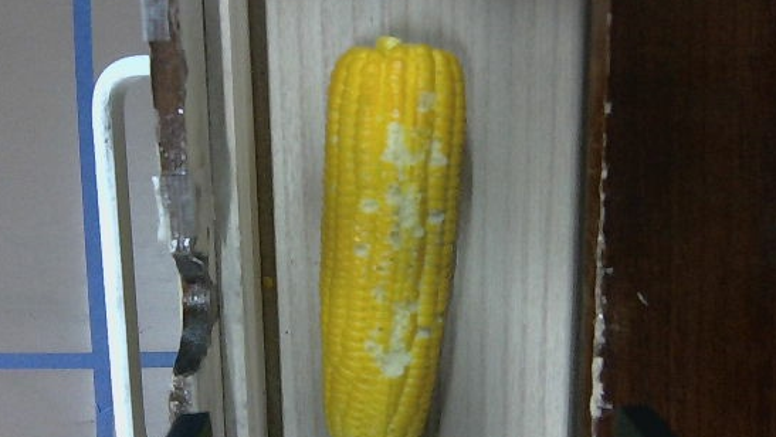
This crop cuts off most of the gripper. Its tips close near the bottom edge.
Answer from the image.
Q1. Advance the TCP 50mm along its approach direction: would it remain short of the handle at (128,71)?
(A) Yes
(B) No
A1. (A) Yes

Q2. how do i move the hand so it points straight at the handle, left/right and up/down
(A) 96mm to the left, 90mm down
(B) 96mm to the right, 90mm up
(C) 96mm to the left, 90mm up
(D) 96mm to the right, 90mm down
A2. (C) 96mm to the left, 90mm up

